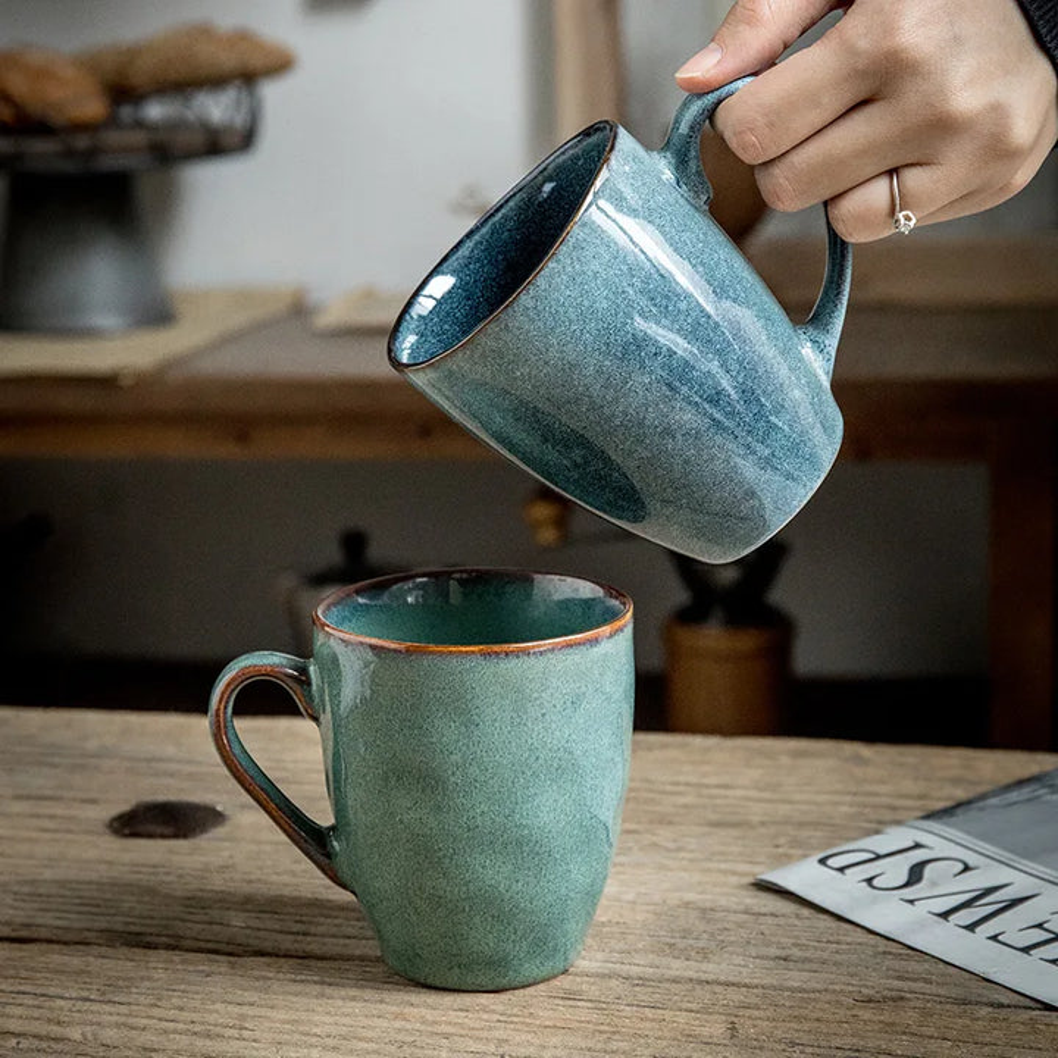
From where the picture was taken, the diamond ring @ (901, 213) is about 69.0 cm away.
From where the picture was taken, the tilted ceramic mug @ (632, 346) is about 60.1 cm away.
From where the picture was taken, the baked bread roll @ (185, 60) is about 146.9 cm away.
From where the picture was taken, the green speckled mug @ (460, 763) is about 61.2 cm away.
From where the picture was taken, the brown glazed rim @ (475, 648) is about 60.5 cm away.
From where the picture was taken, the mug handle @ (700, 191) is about 63.6 cm away.
